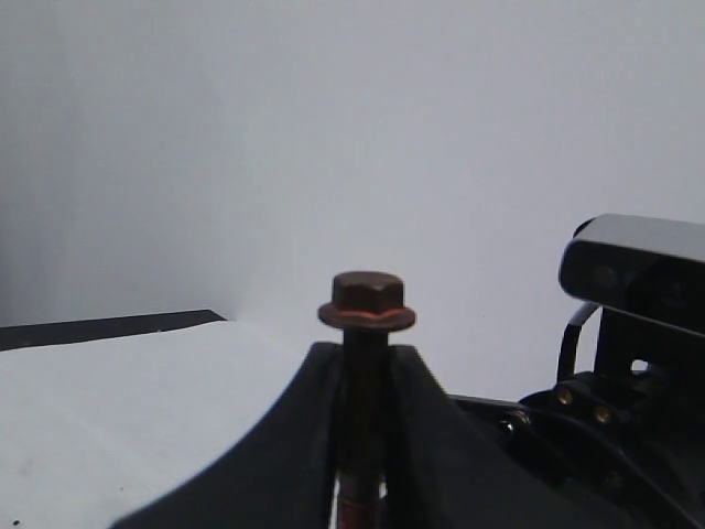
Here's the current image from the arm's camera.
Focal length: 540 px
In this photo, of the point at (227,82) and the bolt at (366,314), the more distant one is the point at (227,82).
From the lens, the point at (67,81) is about 103.1 centimeters away.
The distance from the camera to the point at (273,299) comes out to 84.8 centimeters.
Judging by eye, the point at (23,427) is 44.5 centimeters from the camera.
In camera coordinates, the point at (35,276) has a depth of 107.6 centimeters.
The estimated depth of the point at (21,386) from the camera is 49.6 centimeters.
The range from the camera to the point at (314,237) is 81.4 centimeters.
